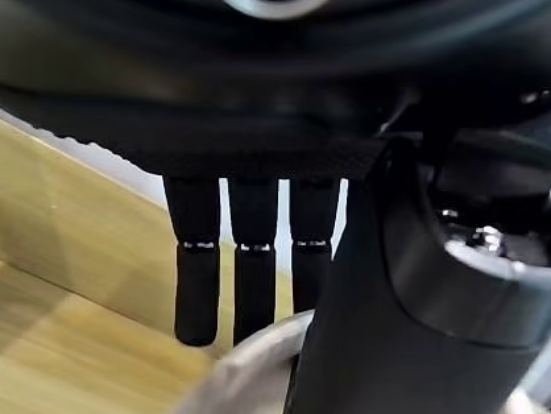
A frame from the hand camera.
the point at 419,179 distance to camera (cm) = 5.5
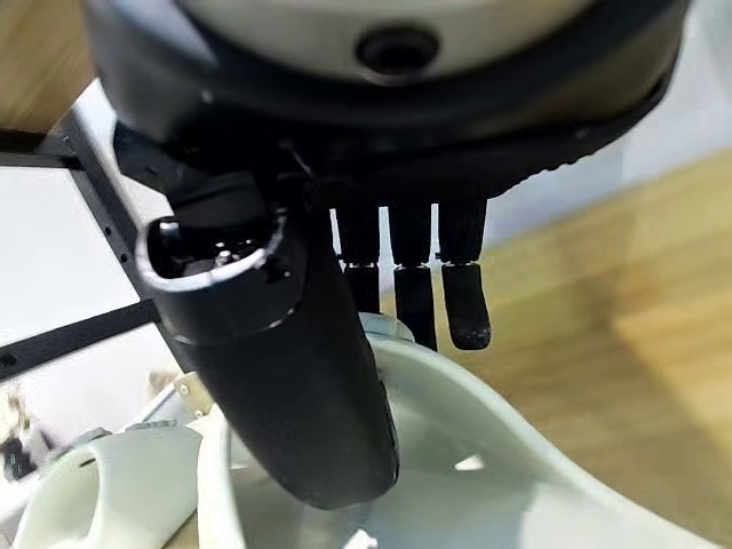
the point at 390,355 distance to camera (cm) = 10.0
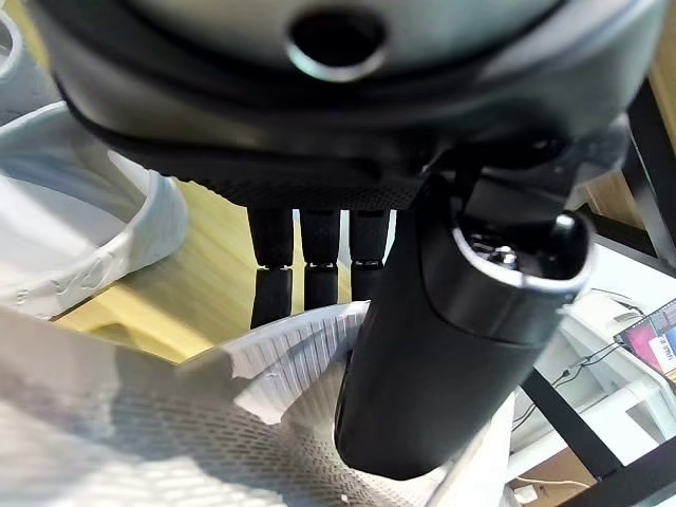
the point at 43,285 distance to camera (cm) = 13.7
